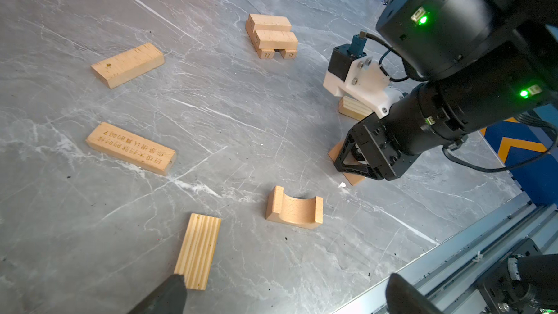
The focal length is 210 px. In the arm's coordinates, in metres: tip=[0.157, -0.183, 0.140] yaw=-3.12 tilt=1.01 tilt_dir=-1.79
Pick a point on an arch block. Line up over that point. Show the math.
Arch block: pixel (293, 208)
Spot straight below the gripper: (236, 289)
Gap right in the image ~ 0.059 m
Gap up in the image ~ 0.079 m
Image right, in the arm's axes = (cos(yaw), sin(yaw)) = (cos(-3.12), sin(-3.12)) = (-1.000, -0.022)
Image up, in the arm's axes = (-sin(yaw), cos(yaw)) = (0.022, -1.000)
Move = gap right * image right + gap up * image up = 0.059 * (-1.000, -0.022) + 0.079 * (0.022, -1.000) = (-0.057, -0.080) m
Target = tip + move = (0.157, -0.183) + (-0.057, -0.080) = (0.100, -0.263) m
Length of the move = sqrt((-0.057)**2 + (-0.080)**2) = 0.098 m
Lined up to begin with (within 0.02 m)? 0.098 >= 0.02, so no
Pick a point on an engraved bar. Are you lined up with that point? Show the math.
Engraved bar: pixel (130, 148)
Spot straight below the gripper: (236, 289)
Gap right in the image ~ -0.119 m
Gap up in the image ~ 0.118 m
Image right, in the arm's axes = (cos(yaw), sin(yaw)) = (cos(-3.12), sin(-3.12)) = (-1.000, -0.022)
Image up, in the arm's axes = (-sin(yaw), cos(yaw)) = (0.022, -1.000)
Move = gap right * image right + gap up * image up = -0.119 * (-1.000, -0.022) + 0.118 * (0.022, -1.000) = (0.122, -0.115) m
Target = tip + move = (0.157, -0.183) + (0.122, -0.115) = (0.279, -0.298) m
Length of the move = sqrt(0.122**2 + (-0.115)**2) = 0.168 m
Lined up (within 0.02 m)? 0.168 >= 0.02, so no
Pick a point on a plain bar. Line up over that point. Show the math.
Plain bar: pixel (127, 65)
Spot straight below the gripper: (236, 289)
Gap right in the image ~ -0.153 m
Gap up in the image ~ 0.221 m
Image right, in the arm's axes = (cos(yaw), sin(yaw)) = (cos(-3.12), sin(-3.12)) = (-1.000, -0.022)
Image up, in the arm's axes = (-sin(yaw), cos(yaw)) = (0.022, -1.000)
Move = gap right * image right + gap up * image up = -0.153 * (-1.000, -0.022) + 0.221 * (0.022, -1.000) = (0.158, -0.218) m
Target = tip + move = (0.157, -0.183) + (0.158, -0.218) = (0.315, -0.401) m
Length of the move = sqrt(0.158**2 + (-0.218)**2) = 0.269 m
Lined up to begin with (within 0.02 m)? 0.269 >= 0.02, so no
